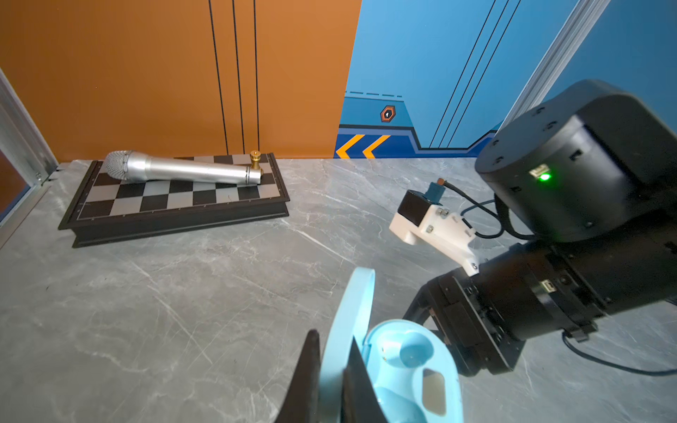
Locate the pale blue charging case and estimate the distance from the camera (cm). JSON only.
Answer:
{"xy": [413, 369], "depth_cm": 10.2}

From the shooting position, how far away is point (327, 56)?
508 mm

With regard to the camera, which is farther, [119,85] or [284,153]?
[284,153]

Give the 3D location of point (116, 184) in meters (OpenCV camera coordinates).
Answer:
(-0.349, -0.034, 0.386)

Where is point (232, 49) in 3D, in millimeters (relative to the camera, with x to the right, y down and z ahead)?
(-187, -281, 452)

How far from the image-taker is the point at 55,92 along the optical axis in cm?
41.4

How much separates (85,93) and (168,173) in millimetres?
227

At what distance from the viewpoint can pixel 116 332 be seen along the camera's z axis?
0.905 ft

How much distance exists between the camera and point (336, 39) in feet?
1.615

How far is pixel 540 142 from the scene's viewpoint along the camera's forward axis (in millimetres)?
122

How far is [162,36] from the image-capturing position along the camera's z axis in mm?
411

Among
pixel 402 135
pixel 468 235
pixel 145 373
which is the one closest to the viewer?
pixel 468 235

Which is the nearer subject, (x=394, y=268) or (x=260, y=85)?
(x=394, y=268)

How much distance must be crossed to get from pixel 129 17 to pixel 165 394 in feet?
1.689

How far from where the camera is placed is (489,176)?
5.50 inches

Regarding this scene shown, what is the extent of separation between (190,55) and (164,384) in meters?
0.483

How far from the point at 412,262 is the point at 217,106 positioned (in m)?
0.493

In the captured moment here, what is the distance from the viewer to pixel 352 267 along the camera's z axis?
0.397 metres
